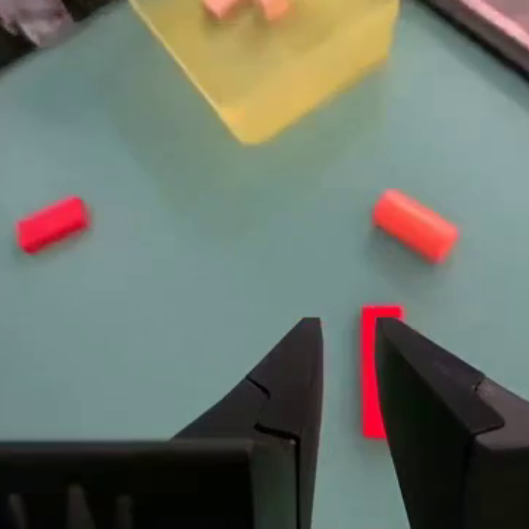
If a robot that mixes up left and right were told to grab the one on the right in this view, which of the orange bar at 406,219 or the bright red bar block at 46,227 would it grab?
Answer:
the bright red bar block
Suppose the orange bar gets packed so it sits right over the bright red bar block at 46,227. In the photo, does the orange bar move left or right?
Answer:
left
